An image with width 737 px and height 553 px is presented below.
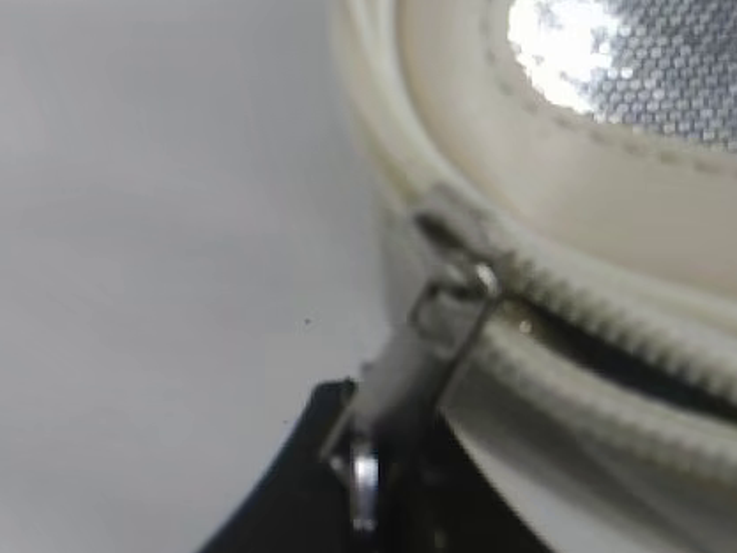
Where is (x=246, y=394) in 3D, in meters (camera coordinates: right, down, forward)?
(-0.031, 0.030, 0.221)

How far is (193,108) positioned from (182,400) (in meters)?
0.09

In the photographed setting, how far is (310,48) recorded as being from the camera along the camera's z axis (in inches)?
9.84

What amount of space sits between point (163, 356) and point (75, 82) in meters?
0.10

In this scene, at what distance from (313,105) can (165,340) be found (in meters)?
0.08

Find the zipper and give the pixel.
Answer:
(633,345)

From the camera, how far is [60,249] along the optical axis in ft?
0.80

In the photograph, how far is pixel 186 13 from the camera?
0.862ft

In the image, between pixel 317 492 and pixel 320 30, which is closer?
pixel 317 492

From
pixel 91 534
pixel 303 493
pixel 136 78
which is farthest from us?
pixel 136 78

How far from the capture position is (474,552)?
0.08m

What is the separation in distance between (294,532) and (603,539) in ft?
0.45

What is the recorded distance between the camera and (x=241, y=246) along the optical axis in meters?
0.23

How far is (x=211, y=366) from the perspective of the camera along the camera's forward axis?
22.5cm

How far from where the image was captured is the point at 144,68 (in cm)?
26.0

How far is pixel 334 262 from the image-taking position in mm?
228

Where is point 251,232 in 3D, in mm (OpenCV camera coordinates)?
(-32, -12, 235)
